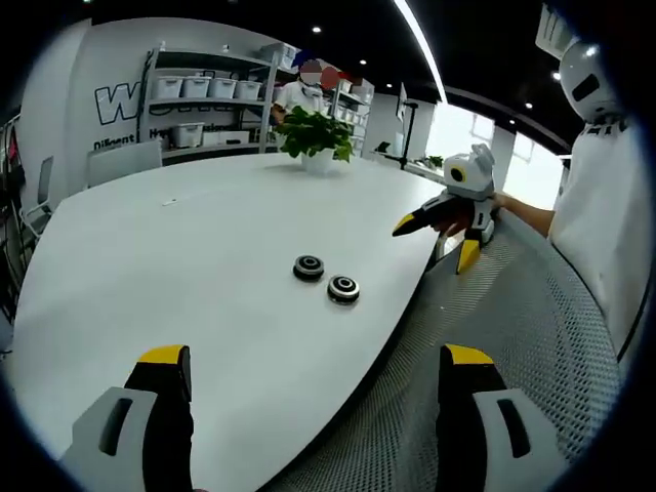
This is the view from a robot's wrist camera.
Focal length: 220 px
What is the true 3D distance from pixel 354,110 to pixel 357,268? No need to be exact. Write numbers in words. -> Four thousand nine hundred one millimetres
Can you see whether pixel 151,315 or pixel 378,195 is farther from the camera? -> Pixel 378,195
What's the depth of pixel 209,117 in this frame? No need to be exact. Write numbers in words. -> Two thousand one hundred fifty-four millimetres
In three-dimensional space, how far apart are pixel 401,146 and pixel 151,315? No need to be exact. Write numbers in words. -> Two thousand four hundred fourteen millimetres
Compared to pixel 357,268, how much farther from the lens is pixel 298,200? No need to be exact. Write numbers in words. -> Two hundred thirty-nine millimetres
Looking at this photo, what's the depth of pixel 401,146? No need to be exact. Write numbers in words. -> Two thousand twenty millimetres
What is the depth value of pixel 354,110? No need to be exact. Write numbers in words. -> Four thousand sixty-seven millimetres
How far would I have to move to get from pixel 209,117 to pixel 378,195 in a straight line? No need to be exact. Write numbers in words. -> Two thousand six hundred fifty-four millimetres
